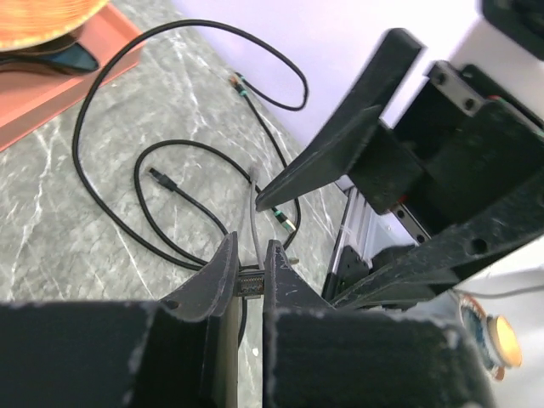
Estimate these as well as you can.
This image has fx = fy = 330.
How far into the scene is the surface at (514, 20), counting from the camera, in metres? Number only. 0.147
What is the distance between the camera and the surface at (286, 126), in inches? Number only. 27.7
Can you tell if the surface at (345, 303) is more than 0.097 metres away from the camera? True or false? true
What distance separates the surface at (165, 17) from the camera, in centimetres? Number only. 58.3
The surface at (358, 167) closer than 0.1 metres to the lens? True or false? false
